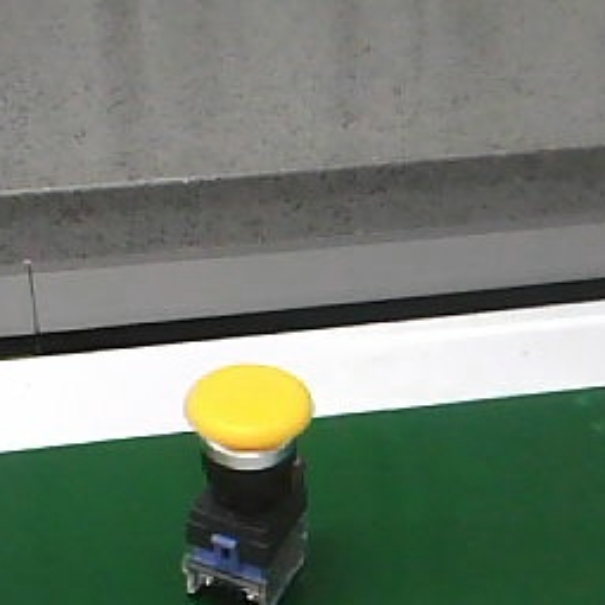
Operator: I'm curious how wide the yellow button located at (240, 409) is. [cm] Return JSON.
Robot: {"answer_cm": 3.6}
